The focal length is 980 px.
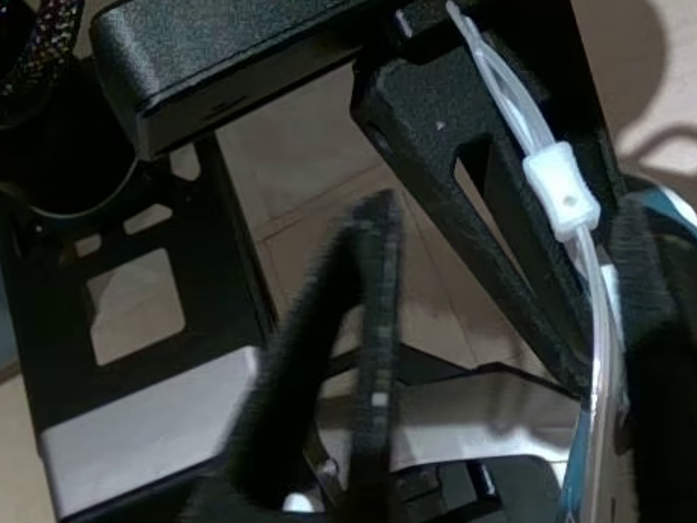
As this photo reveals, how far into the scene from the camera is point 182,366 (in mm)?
557

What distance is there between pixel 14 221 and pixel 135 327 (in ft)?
0.348

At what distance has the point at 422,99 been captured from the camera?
0.512 ft

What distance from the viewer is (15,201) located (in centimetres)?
60.7

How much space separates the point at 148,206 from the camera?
60.0 cm

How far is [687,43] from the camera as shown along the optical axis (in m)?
0.402

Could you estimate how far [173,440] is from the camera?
1.781 feet

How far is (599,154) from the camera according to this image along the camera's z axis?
164 mm

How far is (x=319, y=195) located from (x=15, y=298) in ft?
2.446

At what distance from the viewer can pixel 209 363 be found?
1.802 ft

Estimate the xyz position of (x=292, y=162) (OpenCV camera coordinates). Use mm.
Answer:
(-77, -140, 1369)

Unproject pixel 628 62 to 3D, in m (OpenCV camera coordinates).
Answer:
(0.119, -0.086, 0.410)

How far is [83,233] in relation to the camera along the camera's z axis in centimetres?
60.8

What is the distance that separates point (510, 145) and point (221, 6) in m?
0.052

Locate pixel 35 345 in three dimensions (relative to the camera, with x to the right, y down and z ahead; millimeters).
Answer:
(-184, 48, 594)
